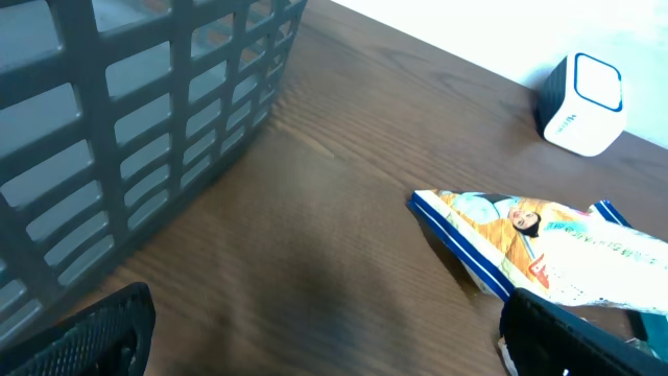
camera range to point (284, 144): 31.0 cm
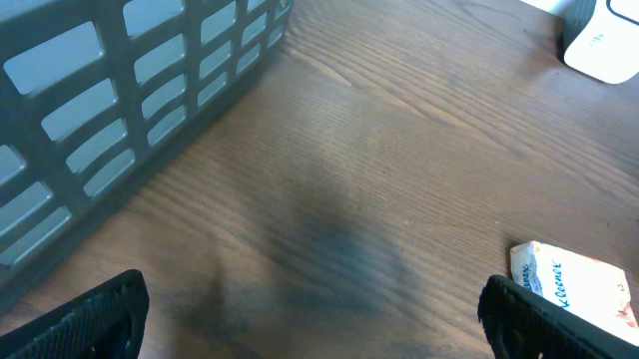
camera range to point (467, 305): 20.8 cm
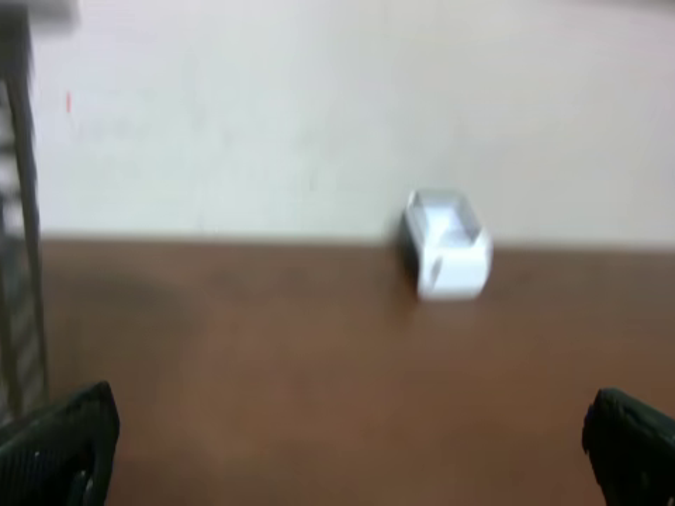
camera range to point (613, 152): 65.1 cm
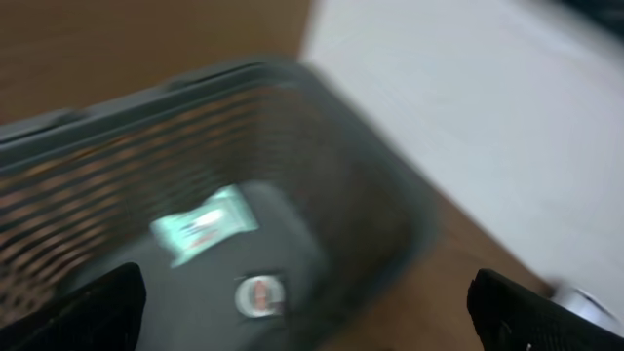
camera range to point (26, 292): 35.7 cm
